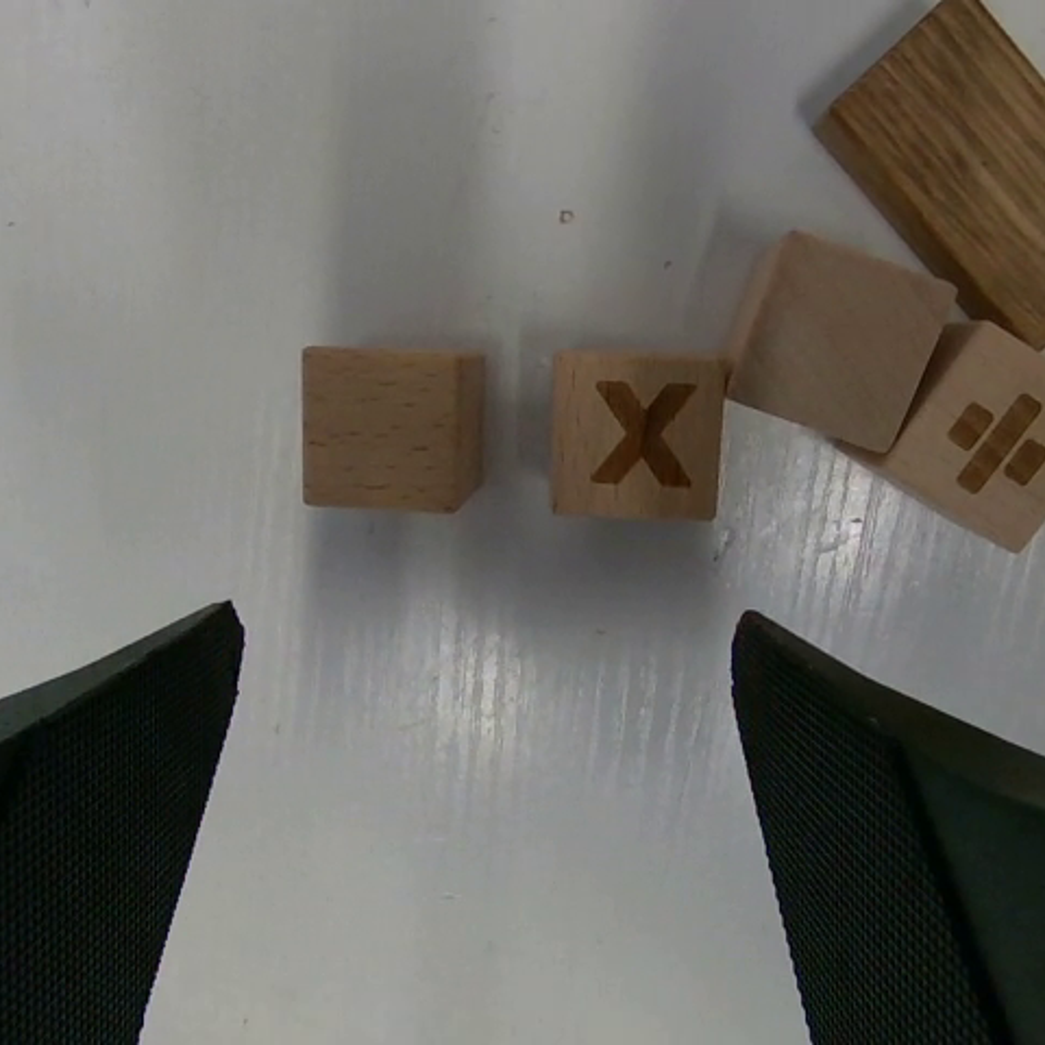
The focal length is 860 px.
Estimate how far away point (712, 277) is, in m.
0.171
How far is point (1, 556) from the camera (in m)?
0.202
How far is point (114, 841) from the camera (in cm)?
10.5
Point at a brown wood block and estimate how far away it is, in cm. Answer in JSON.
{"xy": [961, 142], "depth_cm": 14.9}
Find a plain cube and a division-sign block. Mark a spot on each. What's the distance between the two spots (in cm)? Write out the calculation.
Plain cube: at (839, 327), depth: about 14.4 cm
Division-sign block: at (1004, 434), depth: about 14.4 cm
Difference across the image: about 3.4 cm
Depth difference = 14.4 - 14.4 = 0.0 cm
Total distance = sqrt(difference across the image^2 + depth difference^2) = sqrt(3.4^2 + 0.0^2) = 3.4 cm
